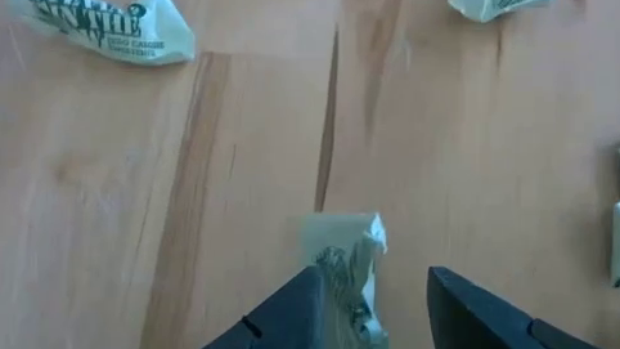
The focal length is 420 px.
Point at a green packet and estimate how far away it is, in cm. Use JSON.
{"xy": [139, 34], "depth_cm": 13.0}
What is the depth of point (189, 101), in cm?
13.4
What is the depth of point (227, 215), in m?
0.12
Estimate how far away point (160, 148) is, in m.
0.13
